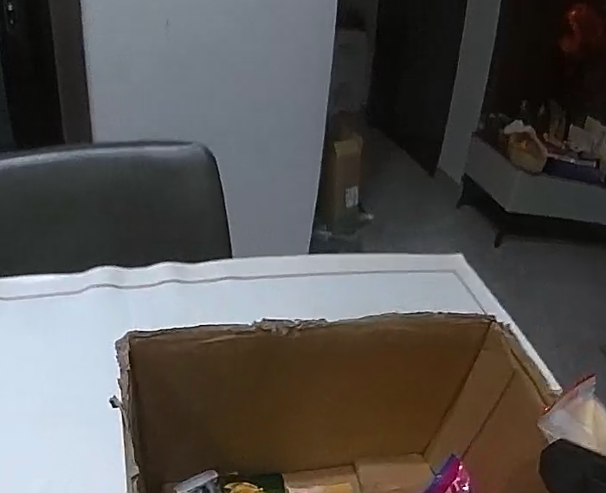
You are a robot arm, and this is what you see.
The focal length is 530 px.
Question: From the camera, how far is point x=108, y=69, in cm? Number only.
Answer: 114.5

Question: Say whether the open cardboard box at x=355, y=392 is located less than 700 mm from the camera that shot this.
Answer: Yes

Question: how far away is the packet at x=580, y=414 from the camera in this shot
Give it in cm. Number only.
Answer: 16.3

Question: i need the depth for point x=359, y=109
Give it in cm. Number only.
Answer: 361.3

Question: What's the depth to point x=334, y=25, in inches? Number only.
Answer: 49.8

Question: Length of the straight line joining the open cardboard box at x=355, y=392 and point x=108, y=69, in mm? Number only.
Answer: 1071

